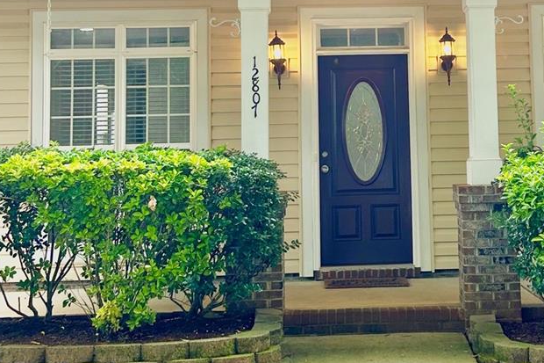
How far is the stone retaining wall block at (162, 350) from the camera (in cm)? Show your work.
Edges: (141, 353), (188, 350)
Physical size ≈ 30.1 cm
Apparent size = √((188 - 141)² + (353 - 350)²) = 47 px
Focal length ≈ 850 px
Distance from the camera = focal length · physical size / apparent size = 850 · 30.1 / 47 = 544.4 cm
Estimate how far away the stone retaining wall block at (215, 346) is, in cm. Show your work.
Edges: (188, 349), (235, 346)
Physical size ≈ 29.7 cm
Apparent size = √((235 - 188)² + (349 - 346)²) = 47 px
Distance from the camera = focal length · physical size / apparent size = 850 · 29.7 / 47 = 537.1 cm
